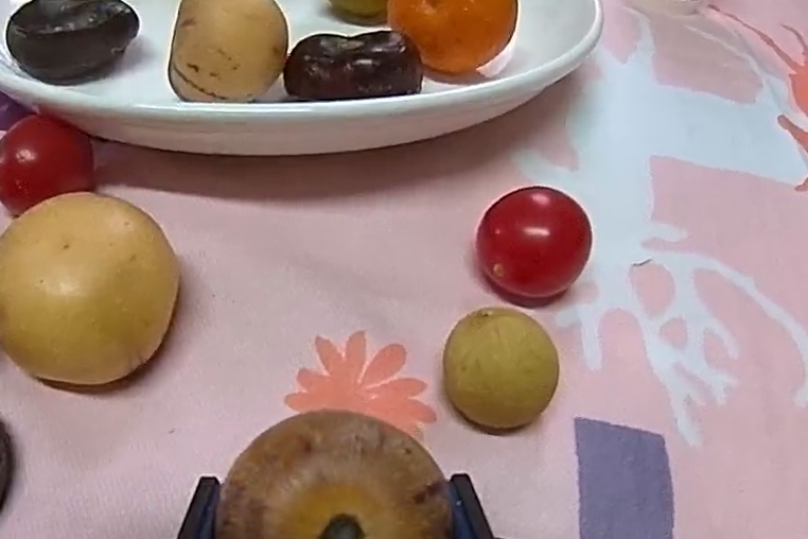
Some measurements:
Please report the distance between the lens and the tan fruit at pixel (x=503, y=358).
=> 0.129 m.
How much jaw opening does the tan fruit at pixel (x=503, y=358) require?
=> 0.025 m.
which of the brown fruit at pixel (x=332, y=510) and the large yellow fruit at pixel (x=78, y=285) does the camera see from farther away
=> The large yellow fruit.
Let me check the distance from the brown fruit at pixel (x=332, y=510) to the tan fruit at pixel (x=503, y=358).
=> 0.050 m.
